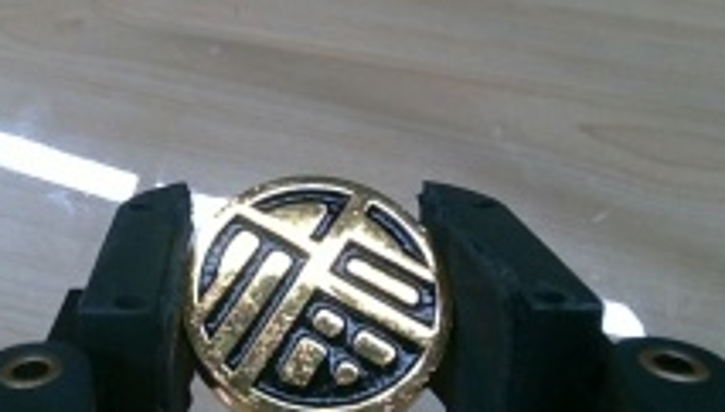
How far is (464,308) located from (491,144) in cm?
13.3

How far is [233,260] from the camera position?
0.090m

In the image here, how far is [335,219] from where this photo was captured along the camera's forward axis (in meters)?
0.094

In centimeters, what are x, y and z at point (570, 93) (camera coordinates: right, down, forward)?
(5.9, -3.3, 22.8)

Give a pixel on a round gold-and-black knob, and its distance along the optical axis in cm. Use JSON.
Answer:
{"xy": [314, 301], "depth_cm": 8.8}

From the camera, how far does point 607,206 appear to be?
0.208m

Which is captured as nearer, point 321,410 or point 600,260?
point 321,410

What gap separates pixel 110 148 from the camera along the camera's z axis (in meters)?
0.202

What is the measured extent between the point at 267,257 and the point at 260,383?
1.6 centimetres

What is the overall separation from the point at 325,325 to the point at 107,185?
0.420 ft

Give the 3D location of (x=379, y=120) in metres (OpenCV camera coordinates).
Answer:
(0.004, -0.025, 0.216)

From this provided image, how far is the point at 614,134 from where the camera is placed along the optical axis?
8.70 inches

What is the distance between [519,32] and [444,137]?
0.049 metres

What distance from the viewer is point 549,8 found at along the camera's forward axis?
0.245 m

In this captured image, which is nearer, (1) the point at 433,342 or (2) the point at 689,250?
(1) the point at 433,342

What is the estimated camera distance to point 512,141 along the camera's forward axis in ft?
0.709

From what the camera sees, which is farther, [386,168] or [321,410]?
[386,168]

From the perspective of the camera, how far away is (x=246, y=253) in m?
0.090
